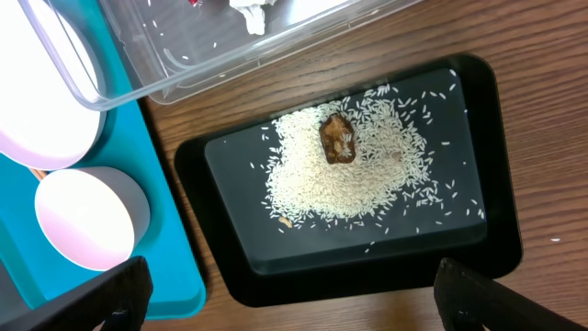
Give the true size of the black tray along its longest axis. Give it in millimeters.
Approx. 275 mm
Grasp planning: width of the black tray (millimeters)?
Approx. 188 mm
